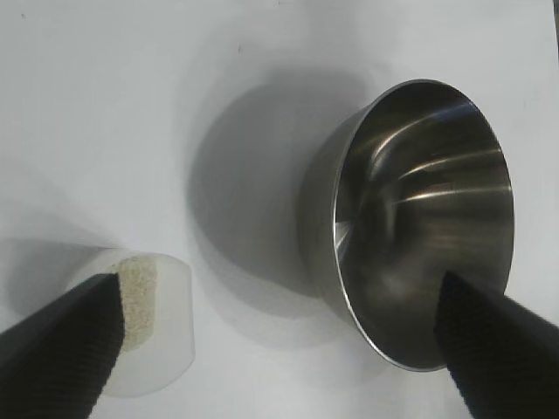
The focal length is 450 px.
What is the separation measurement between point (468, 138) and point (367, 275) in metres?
0.139

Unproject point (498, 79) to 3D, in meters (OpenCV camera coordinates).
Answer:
(0.250, -0.139, 0.532)

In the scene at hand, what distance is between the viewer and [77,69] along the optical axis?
0.296 metres

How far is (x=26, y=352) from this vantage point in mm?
81

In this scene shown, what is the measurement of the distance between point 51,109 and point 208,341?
0.196 m

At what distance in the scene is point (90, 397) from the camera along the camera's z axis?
10.6cm

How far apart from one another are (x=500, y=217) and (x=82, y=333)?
1.140 ft

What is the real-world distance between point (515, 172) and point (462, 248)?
0.231 m

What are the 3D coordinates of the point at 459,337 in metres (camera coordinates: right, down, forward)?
(0.043, 0.034, 0.111)

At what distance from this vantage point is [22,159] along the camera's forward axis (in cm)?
27.9

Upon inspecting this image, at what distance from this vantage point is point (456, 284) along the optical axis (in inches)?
4.43

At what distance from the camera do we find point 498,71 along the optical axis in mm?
532

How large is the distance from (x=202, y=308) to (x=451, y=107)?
0.244 m

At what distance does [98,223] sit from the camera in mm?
304

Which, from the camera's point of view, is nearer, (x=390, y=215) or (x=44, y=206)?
(x=44, y=206)

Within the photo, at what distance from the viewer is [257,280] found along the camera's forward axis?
14.38 inches

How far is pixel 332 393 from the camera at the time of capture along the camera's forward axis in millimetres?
412

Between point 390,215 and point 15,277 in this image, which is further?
point 390,215

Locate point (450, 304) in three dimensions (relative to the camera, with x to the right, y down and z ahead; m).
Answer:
(0.042, 0.027, 0.116)

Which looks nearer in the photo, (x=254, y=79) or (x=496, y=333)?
(x=496, y=333)

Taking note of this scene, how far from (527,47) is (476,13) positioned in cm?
10.4

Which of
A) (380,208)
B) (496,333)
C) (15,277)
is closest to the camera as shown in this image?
(496,333)

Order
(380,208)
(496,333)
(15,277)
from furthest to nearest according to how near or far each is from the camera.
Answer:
(380,208) → (15,277) → (496,333)
